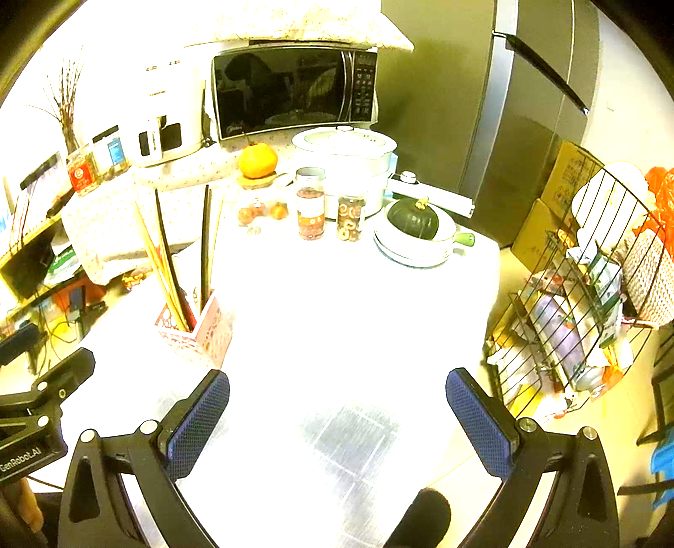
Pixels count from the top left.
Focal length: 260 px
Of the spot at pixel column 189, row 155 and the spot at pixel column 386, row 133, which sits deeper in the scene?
spot at pixel column 386, row 133
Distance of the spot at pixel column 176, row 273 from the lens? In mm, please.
289
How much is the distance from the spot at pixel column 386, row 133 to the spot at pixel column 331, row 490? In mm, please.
1082
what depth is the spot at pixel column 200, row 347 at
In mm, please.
281
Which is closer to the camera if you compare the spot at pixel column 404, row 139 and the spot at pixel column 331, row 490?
spot at pixel column 331, row 490
